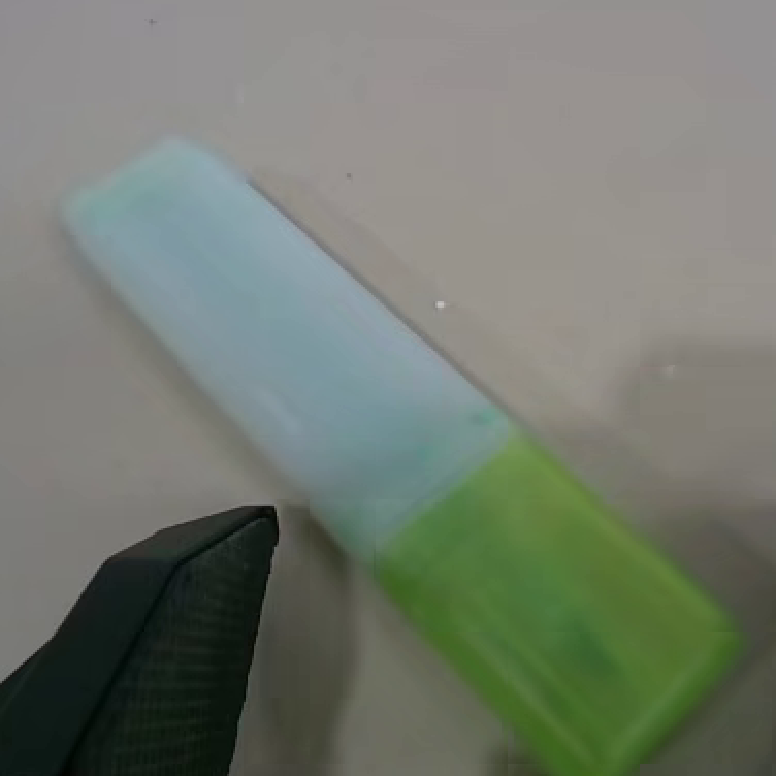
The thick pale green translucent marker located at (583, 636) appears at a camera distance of 3.7 in.
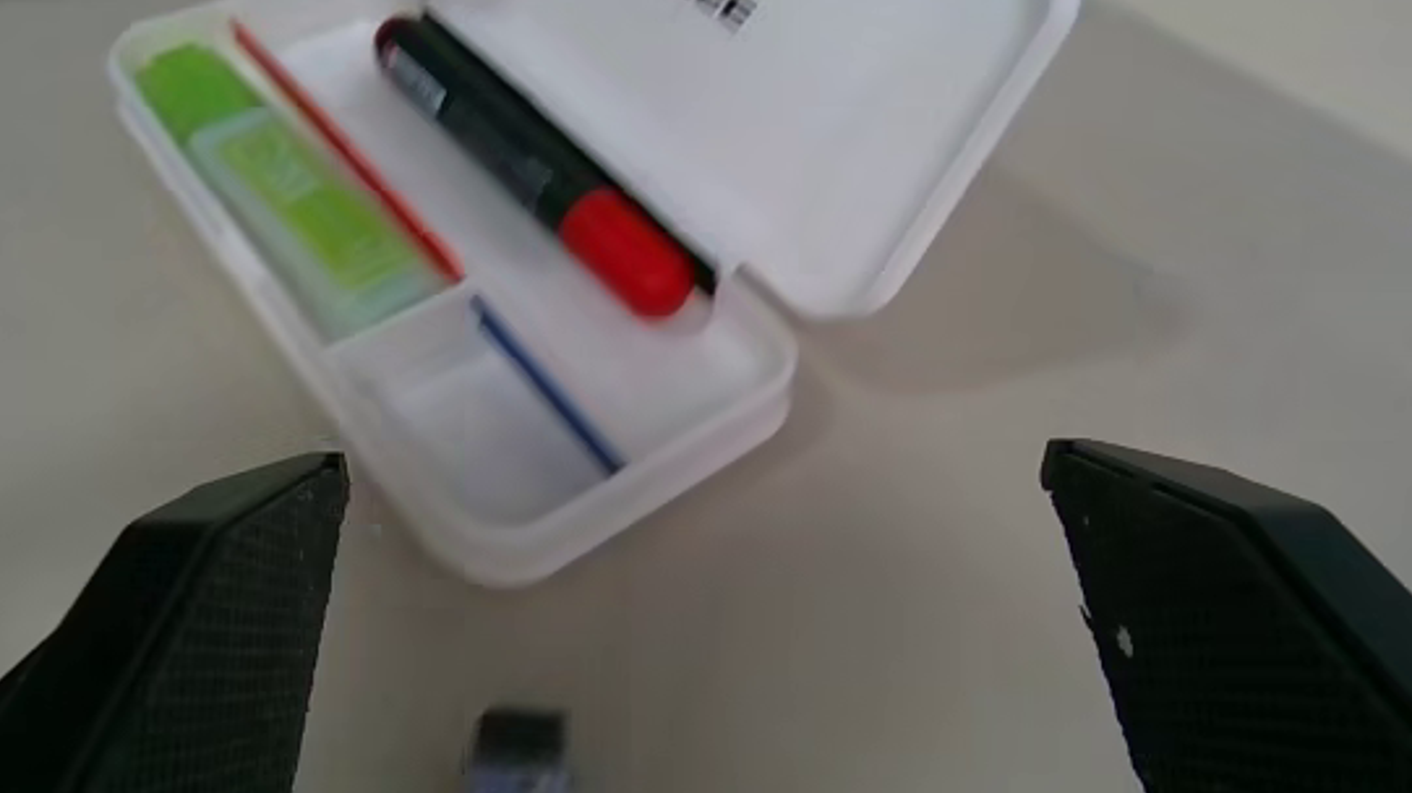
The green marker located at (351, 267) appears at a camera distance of 9.7 in.
